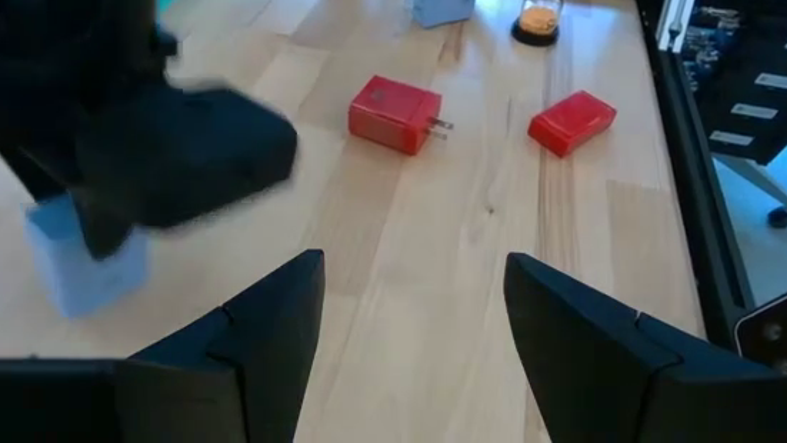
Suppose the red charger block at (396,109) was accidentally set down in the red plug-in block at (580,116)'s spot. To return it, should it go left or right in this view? left
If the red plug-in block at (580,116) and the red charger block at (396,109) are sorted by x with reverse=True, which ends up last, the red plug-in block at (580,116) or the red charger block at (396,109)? the red charger block
